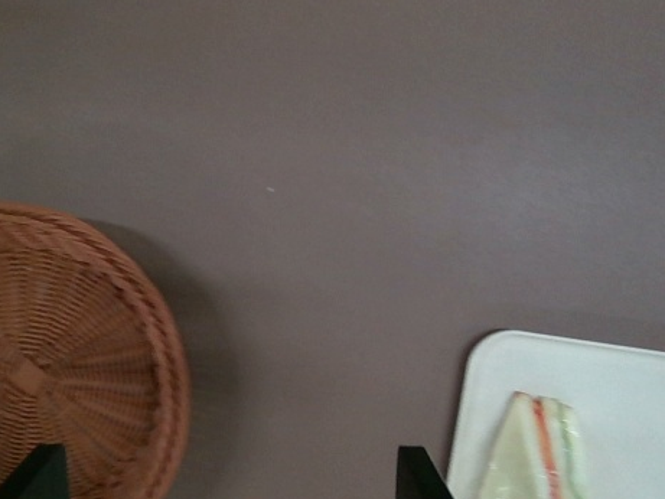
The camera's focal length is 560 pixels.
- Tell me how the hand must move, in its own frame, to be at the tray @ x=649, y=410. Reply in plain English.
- Measured from the fingertips in the end effector's frame, the tray @ x=649, y=410 lies 12.0 inches to the right, 3.9 inches down and 10.0 inches forward.
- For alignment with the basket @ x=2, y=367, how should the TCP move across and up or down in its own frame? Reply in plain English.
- The sideways and vertical offset from the gripper's axis to the basket @ x=2, y=367 is 8.7 inches to the left and 3.1 inches down.
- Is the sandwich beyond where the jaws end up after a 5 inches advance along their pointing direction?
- Yes
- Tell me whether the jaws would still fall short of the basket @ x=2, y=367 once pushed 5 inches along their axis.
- Yes
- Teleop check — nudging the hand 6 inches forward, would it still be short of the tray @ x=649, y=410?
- Yes
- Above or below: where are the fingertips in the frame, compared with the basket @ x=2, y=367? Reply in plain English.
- The fingertips appear below the basket @ x=2, y=367 in the frame.
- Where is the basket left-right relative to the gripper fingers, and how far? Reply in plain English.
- For the fingers to line up with the basket, the hand should shift 8.7 inches to the left.
